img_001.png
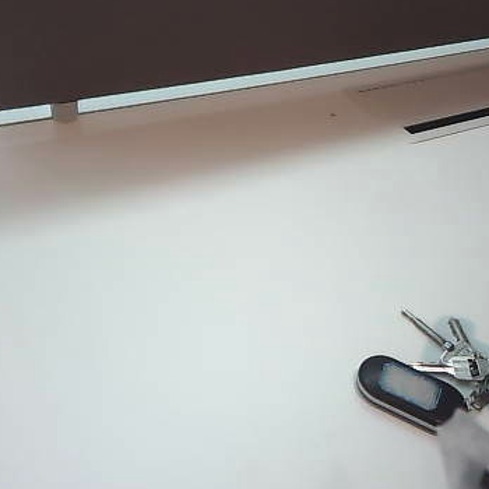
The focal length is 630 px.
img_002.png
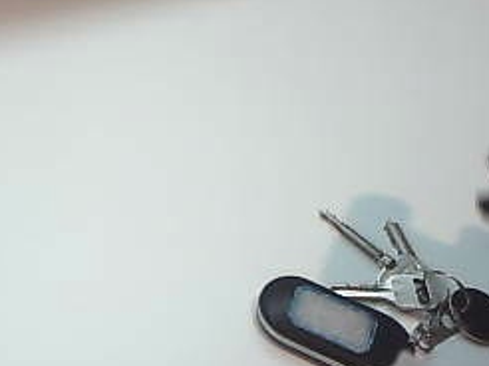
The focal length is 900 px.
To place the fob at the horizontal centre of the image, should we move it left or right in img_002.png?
Left.
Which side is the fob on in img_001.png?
Right.
